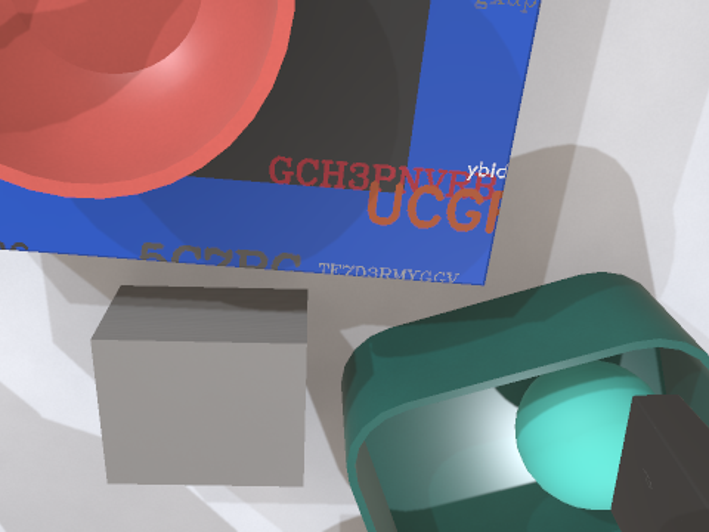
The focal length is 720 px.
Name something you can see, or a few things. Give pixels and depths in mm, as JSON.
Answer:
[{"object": "ball", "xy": [578, 430], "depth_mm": 197}, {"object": "tray", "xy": [473, 435], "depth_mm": 241}, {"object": "box", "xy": [316, 163], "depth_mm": 170}, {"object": "block", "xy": [203, 386], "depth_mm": 193}]

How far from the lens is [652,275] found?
22.3 centimetres

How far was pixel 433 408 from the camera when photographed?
0.235 meters

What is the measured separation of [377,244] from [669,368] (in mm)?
108

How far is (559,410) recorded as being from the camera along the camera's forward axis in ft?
0.661

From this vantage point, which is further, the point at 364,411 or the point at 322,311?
the point at 322,311

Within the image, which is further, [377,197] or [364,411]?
[364,411]

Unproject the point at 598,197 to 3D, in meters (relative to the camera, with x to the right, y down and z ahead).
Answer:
(0.070, -0.020, 0.212)

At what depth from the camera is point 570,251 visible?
218mm

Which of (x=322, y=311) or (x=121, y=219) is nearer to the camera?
(x=121, y=219)

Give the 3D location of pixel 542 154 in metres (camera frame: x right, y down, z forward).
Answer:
(0.053, -0.031, 0.205)

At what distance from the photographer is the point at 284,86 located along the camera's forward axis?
0.532 ft

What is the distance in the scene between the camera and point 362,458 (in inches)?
8.75

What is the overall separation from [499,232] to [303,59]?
0.085 meters

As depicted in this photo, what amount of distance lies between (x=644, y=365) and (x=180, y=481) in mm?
147

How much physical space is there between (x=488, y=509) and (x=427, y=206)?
0.424ft

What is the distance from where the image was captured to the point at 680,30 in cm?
19.4

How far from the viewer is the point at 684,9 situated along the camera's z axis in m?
0.191
